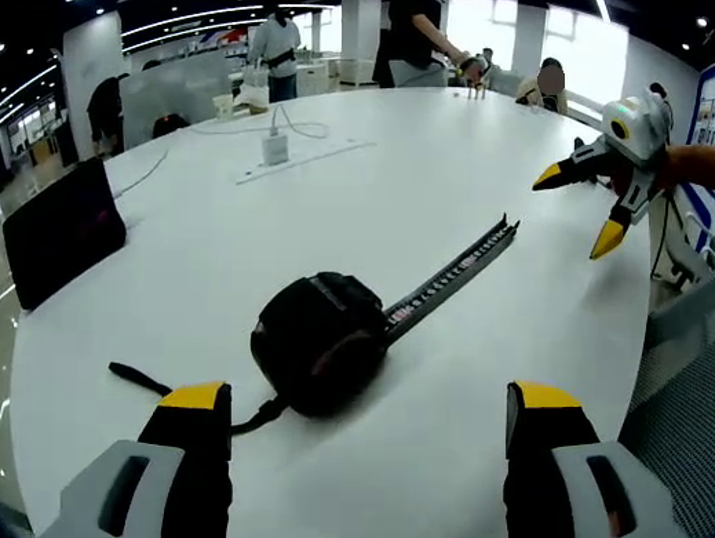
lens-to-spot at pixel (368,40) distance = 463 cm.
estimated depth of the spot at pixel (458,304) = 27 cm.
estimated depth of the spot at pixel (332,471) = 16 cm.
